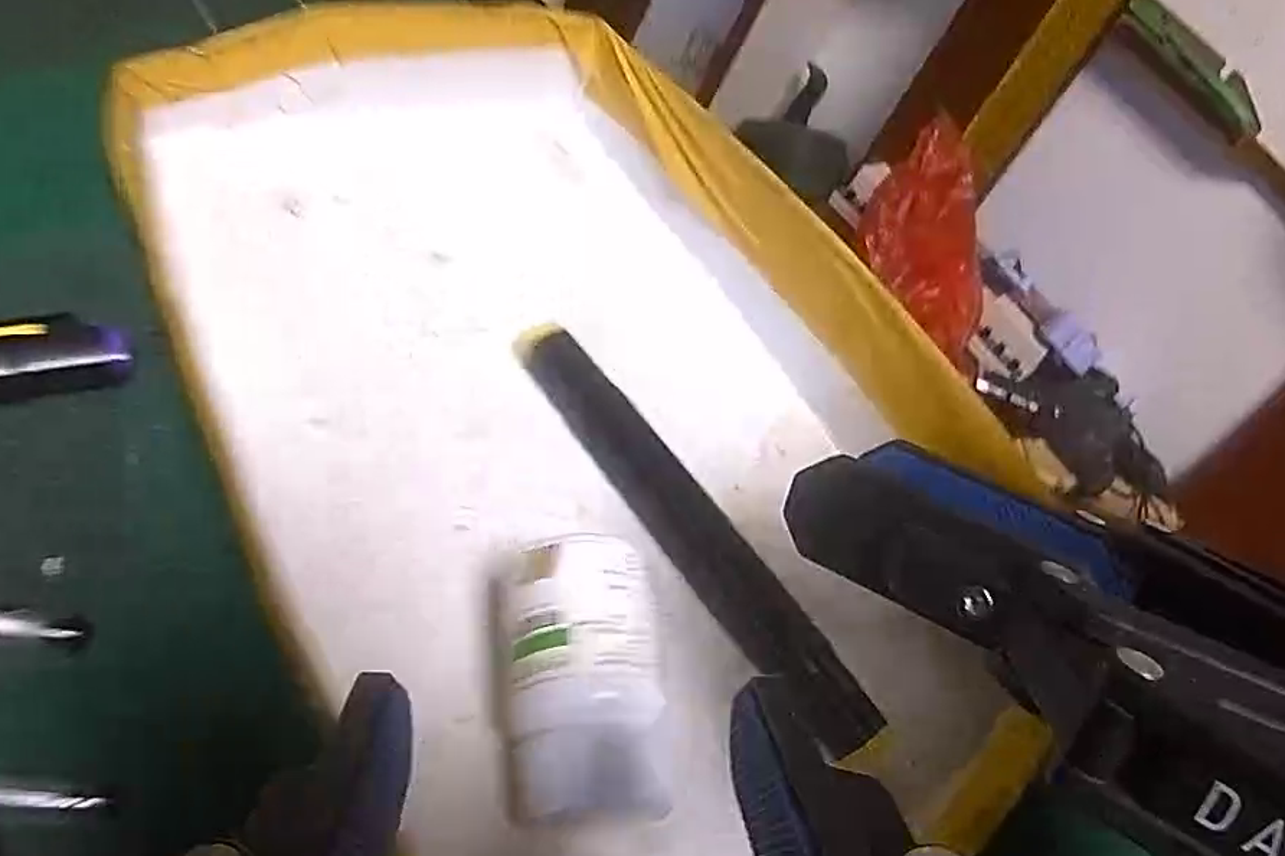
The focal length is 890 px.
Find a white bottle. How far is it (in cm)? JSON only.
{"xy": [576, 611], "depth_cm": 17.7}
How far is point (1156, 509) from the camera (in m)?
1.02
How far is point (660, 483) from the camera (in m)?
0.23
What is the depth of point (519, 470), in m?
0.23
